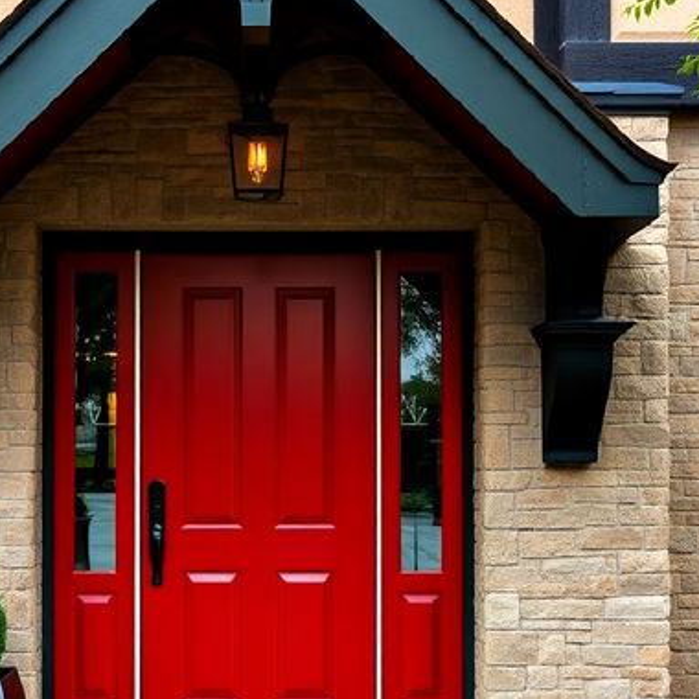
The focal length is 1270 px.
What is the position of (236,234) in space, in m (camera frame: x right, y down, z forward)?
(-0.52, -0.53, 5.86)

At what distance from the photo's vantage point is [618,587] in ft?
18.7

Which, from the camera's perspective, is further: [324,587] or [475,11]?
[324,587]

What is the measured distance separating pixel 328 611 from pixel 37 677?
136cm

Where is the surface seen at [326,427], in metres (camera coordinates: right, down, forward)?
(-0.11, 0.36, 5.98)

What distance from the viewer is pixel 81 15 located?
466cm

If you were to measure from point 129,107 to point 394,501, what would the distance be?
2190mm

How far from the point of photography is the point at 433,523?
602 centimetres

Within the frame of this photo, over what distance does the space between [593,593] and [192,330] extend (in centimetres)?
214

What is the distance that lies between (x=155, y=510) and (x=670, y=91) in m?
3.00

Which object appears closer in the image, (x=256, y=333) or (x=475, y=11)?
(x=475, y=11)

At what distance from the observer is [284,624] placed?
5.95m

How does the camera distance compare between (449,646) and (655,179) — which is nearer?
(655,179)

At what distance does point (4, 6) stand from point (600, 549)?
3821 mm

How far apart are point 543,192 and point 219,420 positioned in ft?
6.03

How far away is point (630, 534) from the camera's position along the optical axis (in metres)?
5.72

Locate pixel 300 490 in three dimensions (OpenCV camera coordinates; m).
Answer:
(-0.23, 0.65, 5.96)

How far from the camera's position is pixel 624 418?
5753 millimetres

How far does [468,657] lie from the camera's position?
5.95 m

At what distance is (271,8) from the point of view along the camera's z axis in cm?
478

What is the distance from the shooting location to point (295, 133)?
5791 mm
